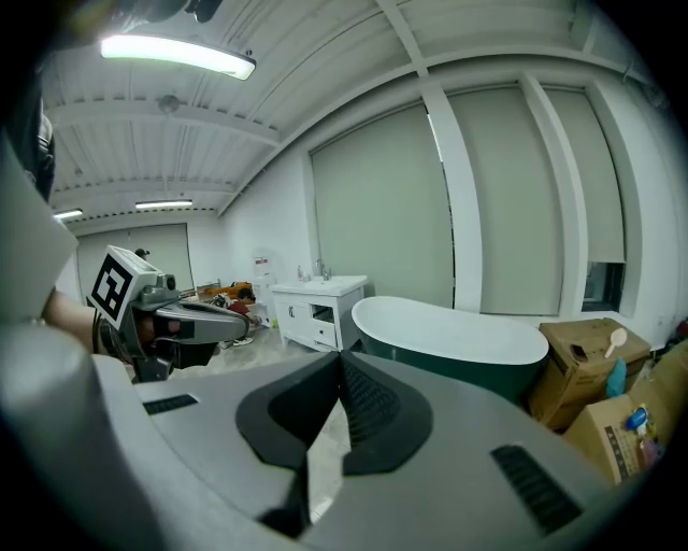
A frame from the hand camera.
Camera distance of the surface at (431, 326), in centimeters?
114.5 centimeters
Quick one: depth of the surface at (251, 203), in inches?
109.4 inches
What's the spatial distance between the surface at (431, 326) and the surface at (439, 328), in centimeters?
6.1 centimeters
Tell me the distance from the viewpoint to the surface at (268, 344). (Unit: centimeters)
194.6 centimeters
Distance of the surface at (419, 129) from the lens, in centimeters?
117.1 centimeters
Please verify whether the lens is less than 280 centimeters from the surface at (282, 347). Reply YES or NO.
YES
